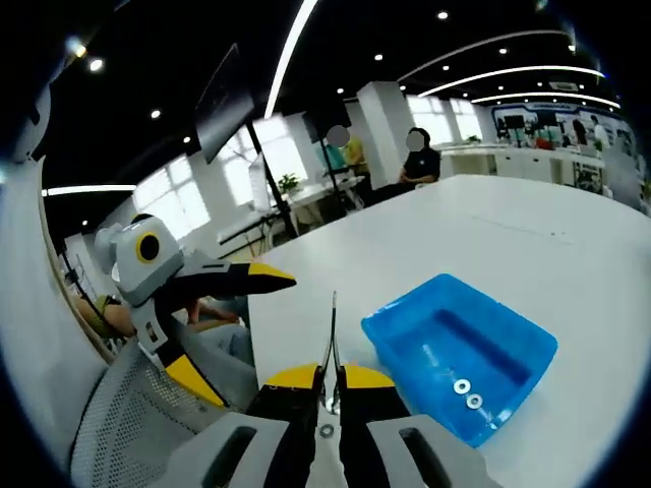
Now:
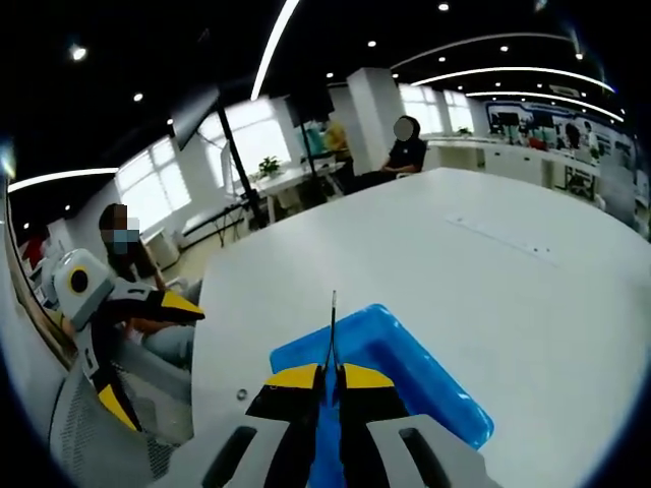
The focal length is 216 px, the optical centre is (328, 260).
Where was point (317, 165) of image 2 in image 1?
[338, 179]
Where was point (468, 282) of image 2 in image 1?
[501, 261]
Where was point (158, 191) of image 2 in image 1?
[176, 209]
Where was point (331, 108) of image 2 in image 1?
[348, 122]
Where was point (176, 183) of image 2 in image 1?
[195, 202]
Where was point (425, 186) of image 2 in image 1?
[444, 192]
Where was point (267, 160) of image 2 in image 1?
[285, 177]
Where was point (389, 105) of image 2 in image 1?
[399, 117]
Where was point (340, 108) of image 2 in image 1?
[355, 122]
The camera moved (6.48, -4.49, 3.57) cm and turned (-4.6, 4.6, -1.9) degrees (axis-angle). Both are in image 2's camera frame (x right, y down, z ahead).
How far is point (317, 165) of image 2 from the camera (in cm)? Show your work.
In image 1: (338, 179)
Lens distortion: too large to triangulate
Depth by eye ≈ 215.9 cm
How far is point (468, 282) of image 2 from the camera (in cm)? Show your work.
In image 1: (501, 261)
Lens distortion: too large to triangulate
Depth by eye ≈ 26.6 cm
